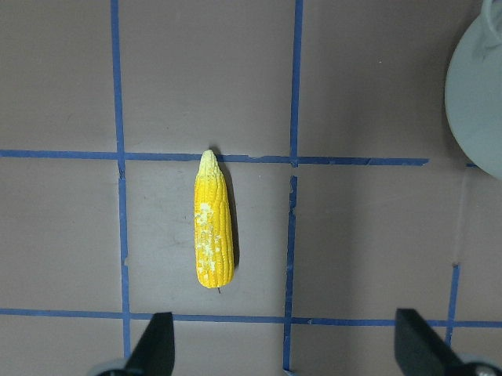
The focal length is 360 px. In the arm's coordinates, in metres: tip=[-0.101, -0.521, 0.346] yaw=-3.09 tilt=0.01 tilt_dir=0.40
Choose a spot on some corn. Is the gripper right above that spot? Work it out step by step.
Corn: at (212, 209)
Where the gripper would land: (265, 201)
Error right in the image ≈ -0.070 m
Error up in the image ≈ -0.003 m
Image right, in the arm's axes = (cos(yaw), sin(yaw)) = (cos(-3.09), sin(-3.09)) = (-0.999, -0.052)
Image up, in the arm's axes = (-sin(yaw), cos(yaw)) = (0.052, -0.999)
Move = error right × image right + error up × image up = -0.070 × (-0.999, -0.052) + (-0.003) × (0.052, -0.999) = (0.070, 0.007) m
New position = tip + move = (-0.101, -0.521) + (0.070, 0.007) = (-0.031, -0.514) m
Distance to move = √(0.070² + 0.007²) = 0.070 m
Lined up (within 0.02 m)? 0.070 ≥ 0.02, so no
